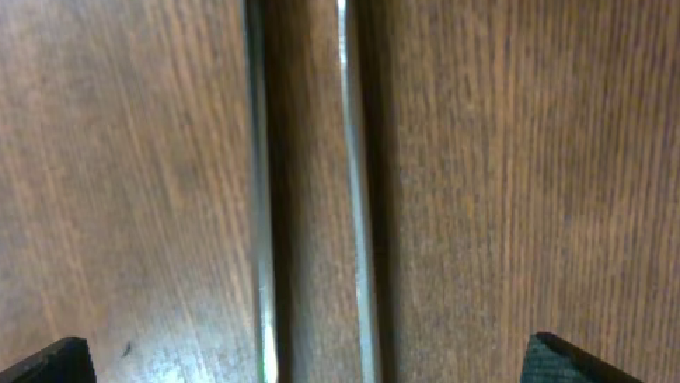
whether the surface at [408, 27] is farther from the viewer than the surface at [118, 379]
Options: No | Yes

No

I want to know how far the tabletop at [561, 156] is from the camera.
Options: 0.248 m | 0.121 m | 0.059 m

0.121 m

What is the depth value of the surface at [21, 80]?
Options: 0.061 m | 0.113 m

0.113 m

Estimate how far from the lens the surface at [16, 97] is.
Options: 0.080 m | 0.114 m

0.114 m

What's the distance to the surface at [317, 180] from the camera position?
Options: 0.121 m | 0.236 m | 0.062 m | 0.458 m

0.121 m

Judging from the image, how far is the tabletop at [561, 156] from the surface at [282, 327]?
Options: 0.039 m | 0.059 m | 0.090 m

0.090 m

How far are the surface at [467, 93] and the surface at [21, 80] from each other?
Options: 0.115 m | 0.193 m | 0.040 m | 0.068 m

0.115 m

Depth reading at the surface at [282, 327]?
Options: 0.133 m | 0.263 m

0.133 m

